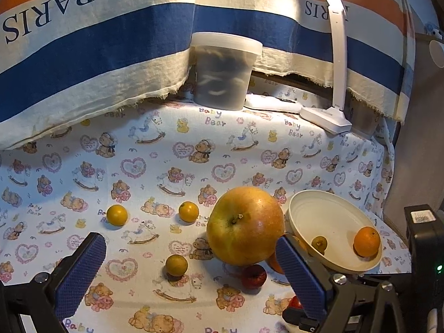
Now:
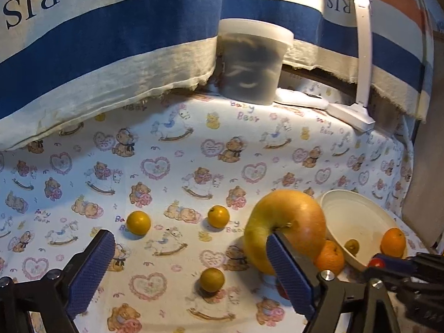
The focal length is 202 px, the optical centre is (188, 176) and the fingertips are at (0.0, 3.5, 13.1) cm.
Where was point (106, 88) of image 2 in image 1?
[89, 99]
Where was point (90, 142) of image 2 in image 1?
[77, 144]
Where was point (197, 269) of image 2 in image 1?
[166, 256]
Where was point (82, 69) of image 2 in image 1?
[69, 81]
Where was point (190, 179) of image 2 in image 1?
[164, 178]
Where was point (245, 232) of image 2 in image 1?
[208, 224]
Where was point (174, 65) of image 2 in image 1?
[146, 78]
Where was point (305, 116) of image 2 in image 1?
[272, 120]
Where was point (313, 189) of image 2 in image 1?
[284, 189]
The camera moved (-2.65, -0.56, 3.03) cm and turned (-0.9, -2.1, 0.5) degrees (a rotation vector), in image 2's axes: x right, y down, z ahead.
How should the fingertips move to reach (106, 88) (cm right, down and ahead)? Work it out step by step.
In image 1: (89, 99)
Lens distortion: too large to triangulate
Depth ≈ 16.4 cm
Right of the camera ≈ -7.7 cm
Down from the camera ≈ -8.1 cm
Offset = (right, down, depth) - fingertips = (-7.7, -8.1, 16.4) - (0.0, 3.5, 13.1) = (-7.7, -11.6, 3.3) cm
Is that point where the fingertips would close? no
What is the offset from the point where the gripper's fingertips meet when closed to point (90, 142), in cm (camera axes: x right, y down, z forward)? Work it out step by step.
In image 1: (77, 144)
Lens distortion: too large to triangulate
Depth ≈ 22.7 cm
Right of the camera ≈ -12.1 cm
Down from the camera ≈ -4.1 cm
Offset = (right, down, depth) - fingertips = (-12.1, -4.1, 22.7) - (0.0, 3.5, 13.1) = (-12.1, -7.6, 9.6) cm
Is that point where the fingertips would close? no
